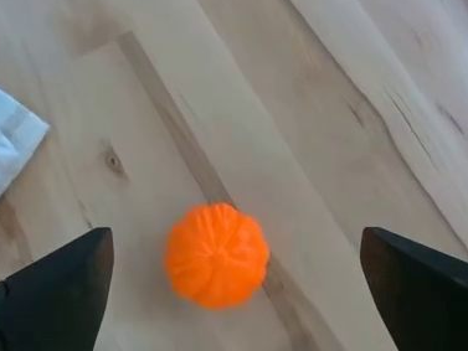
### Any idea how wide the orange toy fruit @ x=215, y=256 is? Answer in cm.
5.0

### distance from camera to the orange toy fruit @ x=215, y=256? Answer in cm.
18.5

